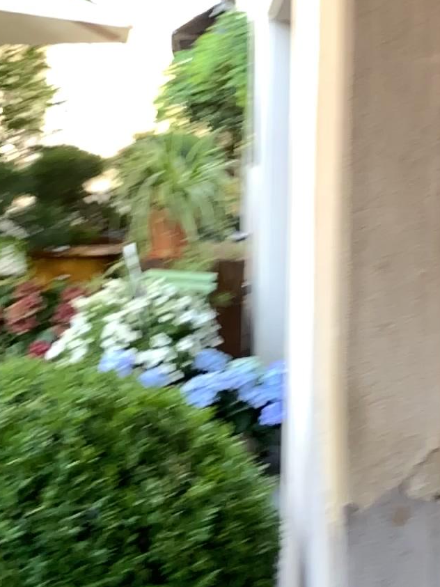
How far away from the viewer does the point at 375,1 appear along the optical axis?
67.6 inches

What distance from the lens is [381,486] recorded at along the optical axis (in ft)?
5.93

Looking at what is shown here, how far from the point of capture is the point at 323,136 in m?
1.77

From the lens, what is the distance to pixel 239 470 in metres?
2.27

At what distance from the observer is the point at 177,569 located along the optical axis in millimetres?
2051

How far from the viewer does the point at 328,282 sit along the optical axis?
5.84 ft

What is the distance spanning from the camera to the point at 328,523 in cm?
183

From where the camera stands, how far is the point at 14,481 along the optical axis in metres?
2.07
